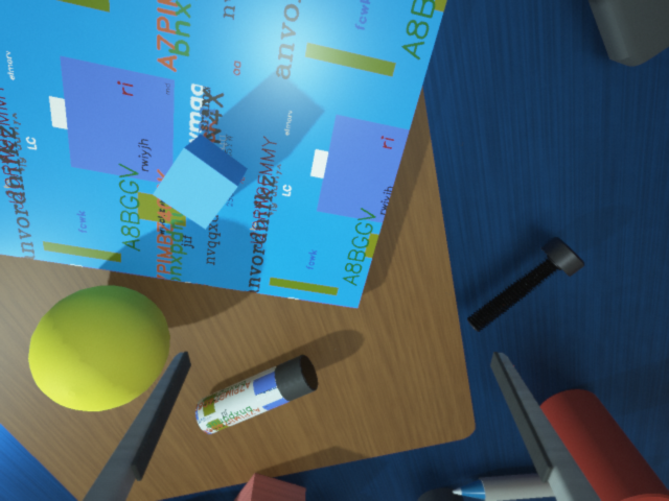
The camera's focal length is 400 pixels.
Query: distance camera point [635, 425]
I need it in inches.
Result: From the viewpoint of this photo, point [635, 425] is 10.7 in away.
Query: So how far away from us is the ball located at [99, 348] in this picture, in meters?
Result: Along the camera's viewing axis, the ball located at [99, 348] is 0.163 m out.
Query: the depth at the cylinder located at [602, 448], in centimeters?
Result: The cylinder located at [602, 448] is at a depth of 21.8 cm.
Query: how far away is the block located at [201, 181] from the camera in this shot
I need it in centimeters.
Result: The distance from the camera to the block located at [201, 181] is 14.7 cm.
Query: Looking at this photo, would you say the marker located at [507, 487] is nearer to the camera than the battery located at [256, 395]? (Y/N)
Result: N.
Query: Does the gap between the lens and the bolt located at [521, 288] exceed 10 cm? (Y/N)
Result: Y.
